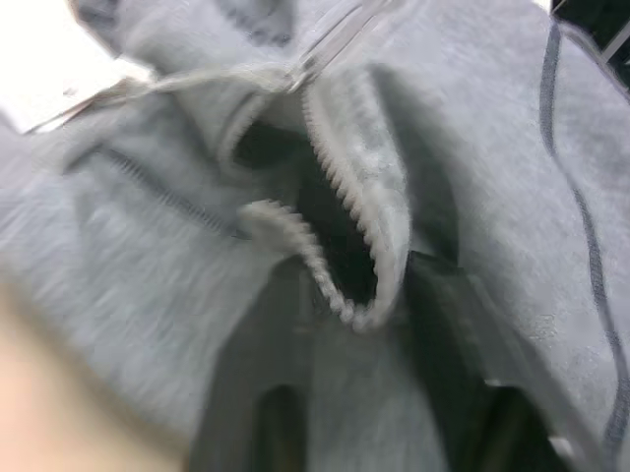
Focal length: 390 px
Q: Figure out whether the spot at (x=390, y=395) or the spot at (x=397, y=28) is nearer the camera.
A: The spot at (x=390, y=395).
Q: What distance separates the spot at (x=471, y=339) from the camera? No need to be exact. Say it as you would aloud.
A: Six centimetres.
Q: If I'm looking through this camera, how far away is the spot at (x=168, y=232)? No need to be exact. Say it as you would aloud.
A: Ten centimetres.
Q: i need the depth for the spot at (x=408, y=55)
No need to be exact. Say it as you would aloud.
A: Ten centimetres.
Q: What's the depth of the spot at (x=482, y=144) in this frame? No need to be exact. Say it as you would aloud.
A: Nine centimetres.
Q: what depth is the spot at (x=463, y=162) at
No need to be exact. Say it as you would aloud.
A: Nine centimetres.
